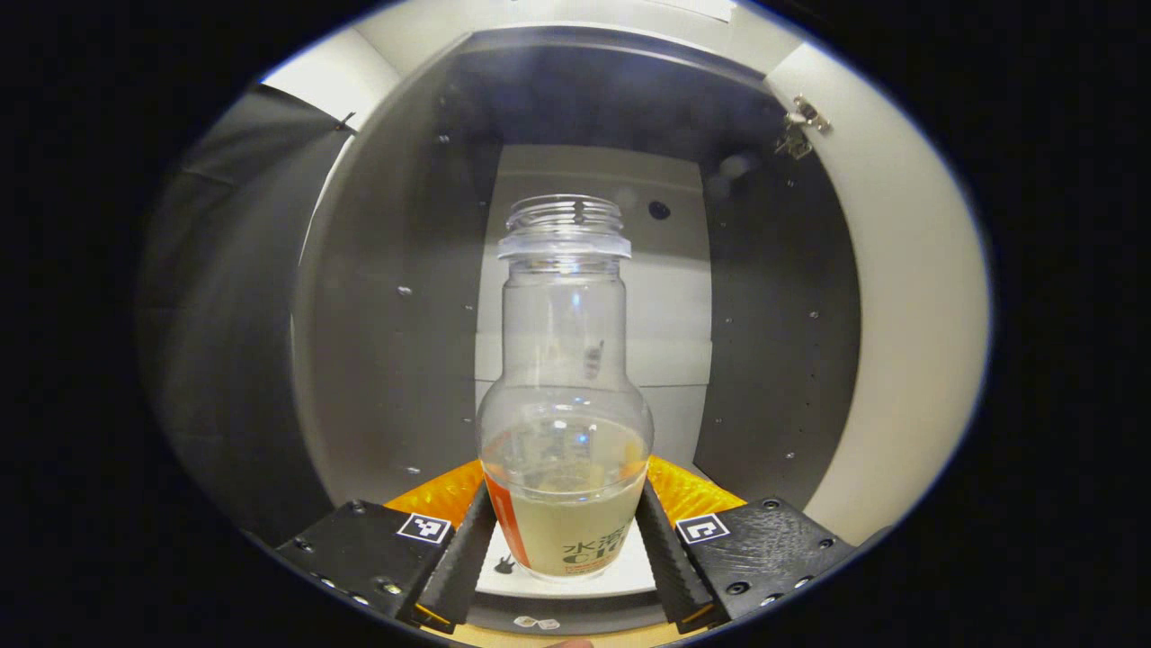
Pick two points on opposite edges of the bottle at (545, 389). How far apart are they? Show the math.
Actual size ≈ 4.8 cm
Edges: (485, 396), (628, 380)
Size in pixels = √((628 - 485)² + (396 - 380)²) = 144 px
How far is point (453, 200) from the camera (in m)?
0.242
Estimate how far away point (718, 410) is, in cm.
33.2
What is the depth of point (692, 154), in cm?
36.1
